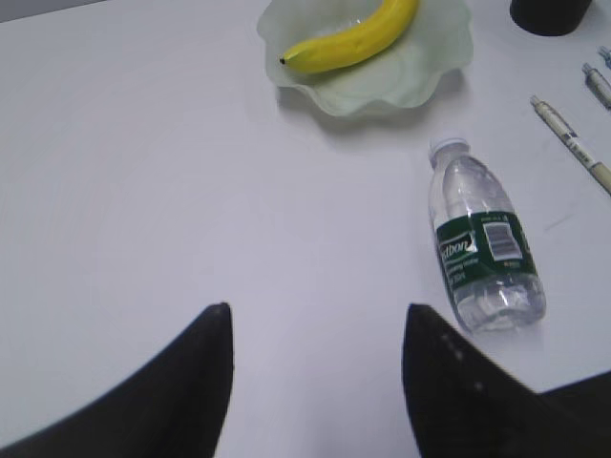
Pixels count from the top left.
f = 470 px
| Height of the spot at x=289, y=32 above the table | 3.0cm |
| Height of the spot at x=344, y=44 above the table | 3.6cm |
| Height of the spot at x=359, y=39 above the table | 3.3cm |
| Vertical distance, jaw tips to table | 24.0cm |
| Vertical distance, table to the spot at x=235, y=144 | 0.0cm |
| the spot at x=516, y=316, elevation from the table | 3.5cm |
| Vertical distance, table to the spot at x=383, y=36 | 2.7cm |
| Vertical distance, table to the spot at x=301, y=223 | 0.0cm |
